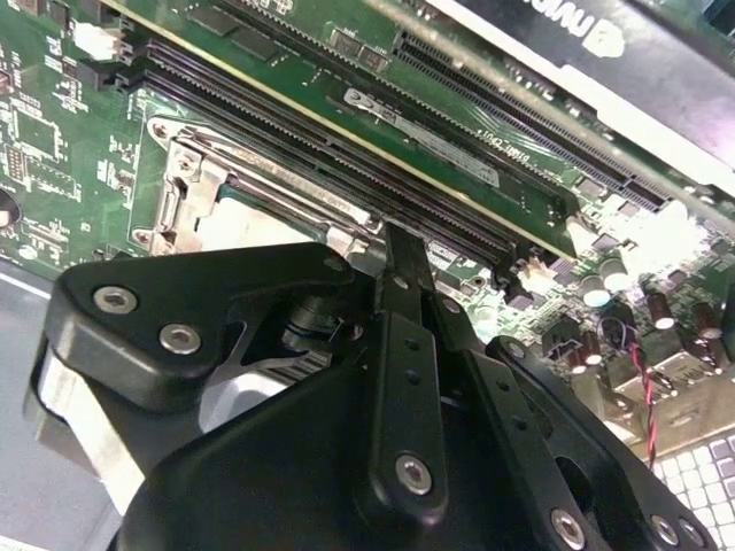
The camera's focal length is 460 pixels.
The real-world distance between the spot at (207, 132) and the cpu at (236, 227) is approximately 4 centimetres.
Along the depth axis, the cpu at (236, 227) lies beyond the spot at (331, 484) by 11 centimetres.
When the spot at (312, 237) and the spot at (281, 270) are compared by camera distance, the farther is the spot at (312, 237).
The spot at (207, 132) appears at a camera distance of 15 centimetres.
